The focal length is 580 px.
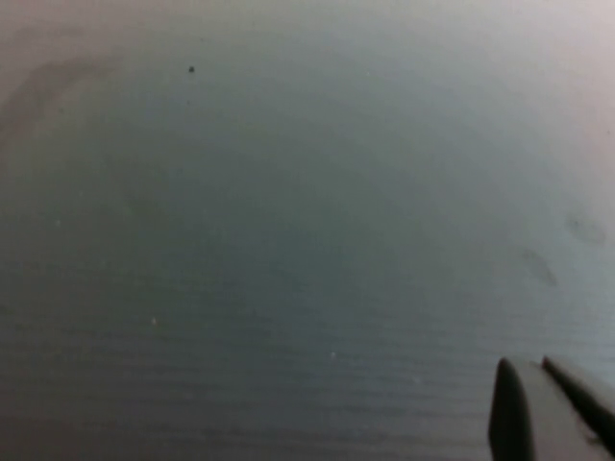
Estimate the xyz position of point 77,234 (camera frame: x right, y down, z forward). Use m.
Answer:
(-0.056, -0.001, 0.148)

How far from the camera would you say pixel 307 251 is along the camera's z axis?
163 millimetres

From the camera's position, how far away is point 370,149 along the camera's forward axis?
0.688 feet

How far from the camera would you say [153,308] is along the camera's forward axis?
0.137 meters

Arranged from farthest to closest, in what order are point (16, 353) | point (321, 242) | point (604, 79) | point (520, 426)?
point (604, 79)
point (321, 242)
point (16, 353)
point (520, 426)

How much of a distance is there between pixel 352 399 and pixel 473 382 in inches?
1.29

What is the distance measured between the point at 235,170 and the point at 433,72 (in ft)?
0.433

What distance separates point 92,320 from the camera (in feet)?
0.429

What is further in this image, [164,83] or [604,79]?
[604,79]

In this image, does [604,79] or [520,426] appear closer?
[520,426]

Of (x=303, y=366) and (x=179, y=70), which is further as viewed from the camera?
(x=179, y=70)

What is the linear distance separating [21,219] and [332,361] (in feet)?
0.281

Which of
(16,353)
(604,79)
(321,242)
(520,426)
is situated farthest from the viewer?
(604,79)

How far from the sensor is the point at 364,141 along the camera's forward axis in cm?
21.2

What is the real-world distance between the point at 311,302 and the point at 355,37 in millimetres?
173

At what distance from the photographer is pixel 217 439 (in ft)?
0.386

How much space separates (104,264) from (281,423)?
2.28 inches

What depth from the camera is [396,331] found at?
0.489 feet

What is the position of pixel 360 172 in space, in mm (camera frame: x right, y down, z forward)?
(21, -22, 198)

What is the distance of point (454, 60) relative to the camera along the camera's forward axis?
0.940 ft

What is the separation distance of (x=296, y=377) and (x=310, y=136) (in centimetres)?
10.1

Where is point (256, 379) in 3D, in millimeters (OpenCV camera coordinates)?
(-10, 32, 130)

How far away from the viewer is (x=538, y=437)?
0.085 meters
